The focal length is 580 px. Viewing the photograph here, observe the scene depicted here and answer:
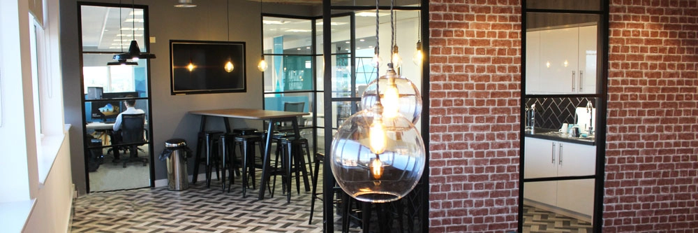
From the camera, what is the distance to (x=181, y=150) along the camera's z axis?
26.5ft

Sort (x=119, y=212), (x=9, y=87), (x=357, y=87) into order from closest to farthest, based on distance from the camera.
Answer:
(x=9, y=87)
(x=357, y=87)
(x=119, y=212)

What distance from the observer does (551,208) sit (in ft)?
17.5

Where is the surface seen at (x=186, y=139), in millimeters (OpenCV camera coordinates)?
(-2416, 341, 8641)

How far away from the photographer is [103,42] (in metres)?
7.85

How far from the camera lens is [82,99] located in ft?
25.1

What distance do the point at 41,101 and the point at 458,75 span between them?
13.7 feet

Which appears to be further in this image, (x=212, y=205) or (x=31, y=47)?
(x=212, y=205)

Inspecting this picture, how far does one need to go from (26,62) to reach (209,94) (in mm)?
5608

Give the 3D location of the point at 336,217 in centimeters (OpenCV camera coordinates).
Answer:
(-13, 105, 607)

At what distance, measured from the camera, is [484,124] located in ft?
15.6

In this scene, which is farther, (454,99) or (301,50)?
(301,50)

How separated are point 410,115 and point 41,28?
4.50 m

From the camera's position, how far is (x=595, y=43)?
495cm

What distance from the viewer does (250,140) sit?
757cm

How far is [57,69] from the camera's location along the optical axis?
21.0 feet

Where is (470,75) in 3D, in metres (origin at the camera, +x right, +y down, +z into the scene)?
(0.98, -0.33, 4.70)

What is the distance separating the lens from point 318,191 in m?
7.77

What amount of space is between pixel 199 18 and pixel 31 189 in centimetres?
582

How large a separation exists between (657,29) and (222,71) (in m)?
5.99

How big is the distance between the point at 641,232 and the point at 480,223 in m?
1.60

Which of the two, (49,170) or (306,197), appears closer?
(49,170)

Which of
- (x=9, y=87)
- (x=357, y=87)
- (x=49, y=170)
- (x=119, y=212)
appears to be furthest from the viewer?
(x=119, y=212)
